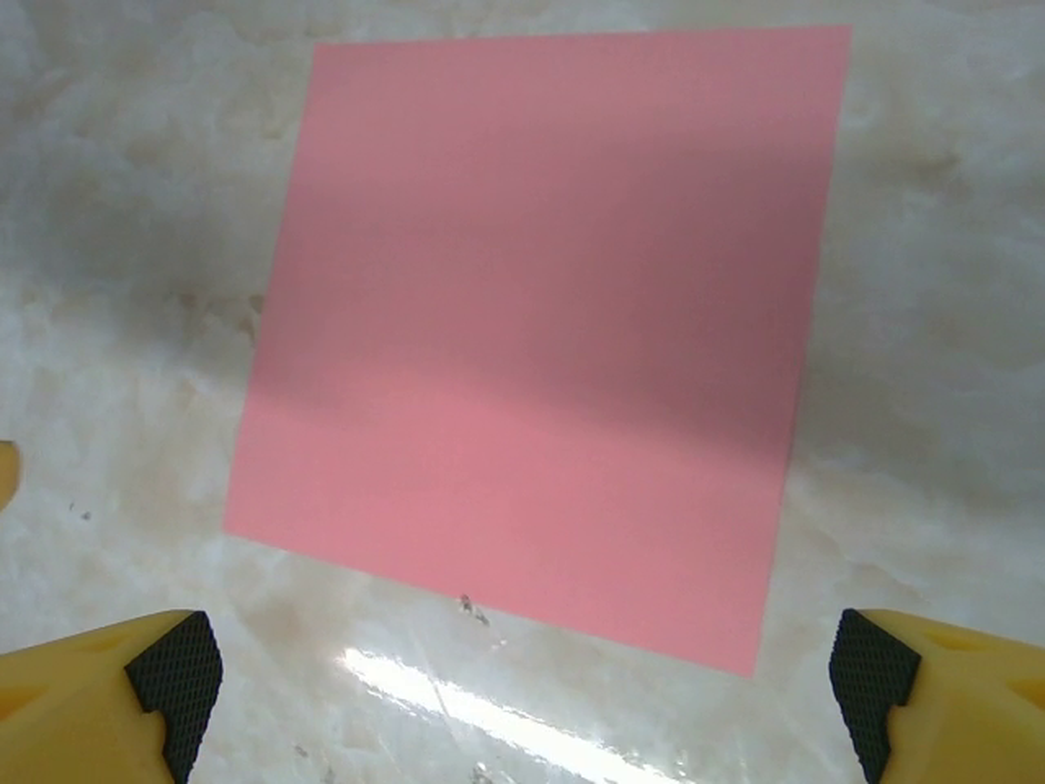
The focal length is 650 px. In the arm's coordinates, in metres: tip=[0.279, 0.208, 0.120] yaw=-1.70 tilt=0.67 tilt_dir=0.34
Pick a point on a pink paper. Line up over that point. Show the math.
Pink paper: at (524, 392)
Spot straight below the gripper: (646, 559)
Gap right in the image ≈ -0.038 m
Gap up in the image ≈ 0.054 m
Image right, in the arm's axes = (cos(yaw), sin(yaw)) = (cos(-1.70), sin(-1.70)) = (-0.129, -0.992)
Image up, in the arm's axes = (-sin(yaw), cos(yaw)) = (0.992, -0.129)
Move = gap right * image right + gap up * image up = -0.038 * (-0.129, -0.992) + 0.054 * (0.992, -0.129) = (0.058, 0.031) m
Goal = tip + move = (0.279, 0.208) + (0.058, 0.031) = (0.337, 0.239) m
Distance to move = sqrt(0.058^2 + 0.031^2) = 0.066 m
Lined up to begin with (within 0.02 m)? 0.066 >= 0.02, so no
